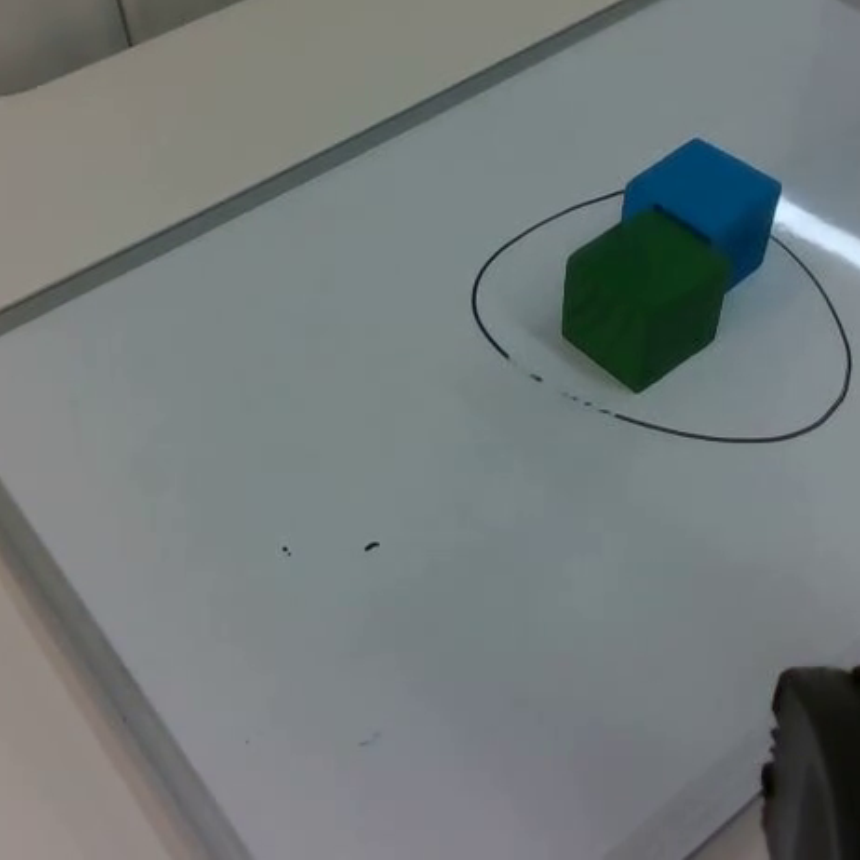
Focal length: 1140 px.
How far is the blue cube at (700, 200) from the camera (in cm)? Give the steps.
Real span ≈ 6.5 cm
Endpoints: (649, 168), (767, 243)
Span in pixels = √((767 − 649)² + (243 − 168)²) = 140 px
Distance from the camera = focal length × real span / span in pixels = 1140 × 6.5 / 140 = 52.9 cm
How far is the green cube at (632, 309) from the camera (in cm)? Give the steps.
Real span ≈ 6.7 cm
Endpoints: (595, 359), (692, 232)
Span in pixels = √((692 − 595)² + (359 − 232)²) = 160 px
Distance from the camera = focal length × real span / span in pixels = 1140 × 6.7 / 160 = 47.7 cm
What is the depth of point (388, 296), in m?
0.556
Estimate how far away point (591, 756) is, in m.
0.399
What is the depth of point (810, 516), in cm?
45.8
